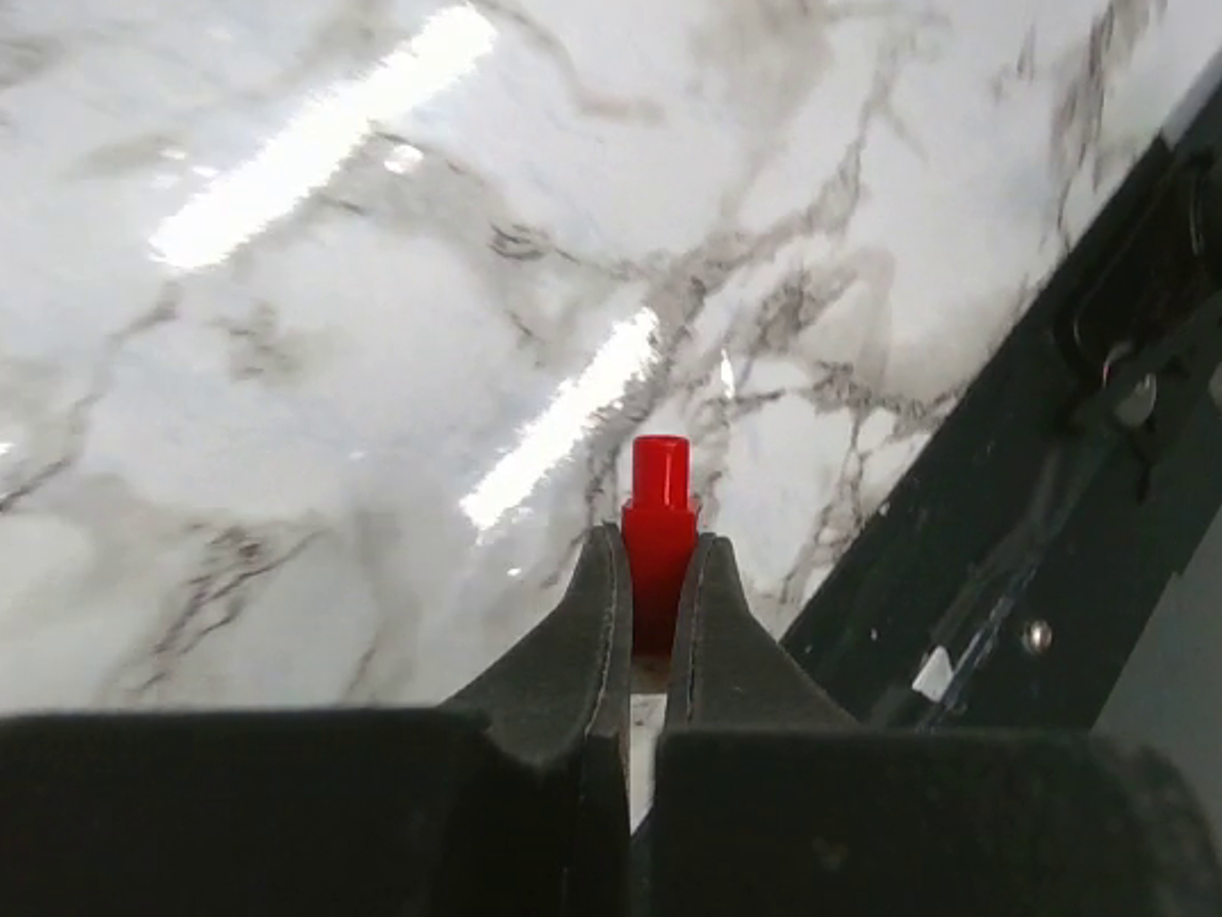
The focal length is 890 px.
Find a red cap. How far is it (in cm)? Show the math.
Position in the image: (661, 519)
Edges: (624, 544), (695, 544)
Apparent span = 695 - 624 = 71 px
Real span ~ 1.1 cm
Depth = focal length * real span / apparent span = 890 * 1.1 / 71 = 13.8 cm
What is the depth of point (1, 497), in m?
0.156
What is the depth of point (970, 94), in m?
0.290
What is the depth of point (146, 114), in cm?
17.0
